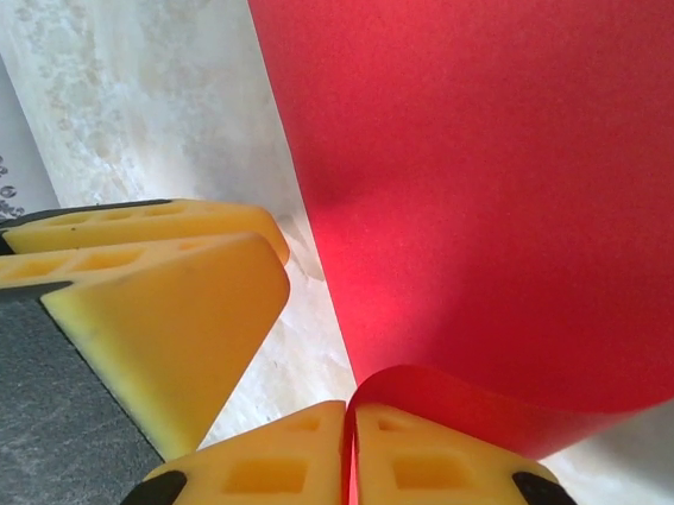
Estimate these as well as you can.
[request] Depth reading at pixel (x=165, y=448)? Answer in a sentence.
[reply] The depth of pixel (x=165, y=448) is 74mm.
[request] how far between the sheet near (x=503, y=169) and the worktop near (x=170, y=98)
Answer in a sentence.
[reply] The distance separating the sheet near (x=503, y=169) and the worktop near (x=170, y=98) is roughly 138mm.
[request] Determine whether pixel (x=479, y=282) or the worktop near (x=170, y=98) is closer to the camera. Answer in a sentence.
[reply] When pixel (x=479, y=282) and the worktop near (x=170, y=98) are compared by distance to the camera, the closer is pixel (x=479, y=282).
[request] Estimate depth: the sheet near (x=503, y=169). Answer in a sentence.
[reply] The image puts the sheet near (x=503, y=169) at a depth of 76mm.
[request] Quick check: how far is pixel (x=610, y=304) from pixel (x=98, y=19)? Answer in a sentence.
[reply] Taking depth into account, pixel (x=610, y=304) and pixel (x=98, y=19) are 227mm apart.
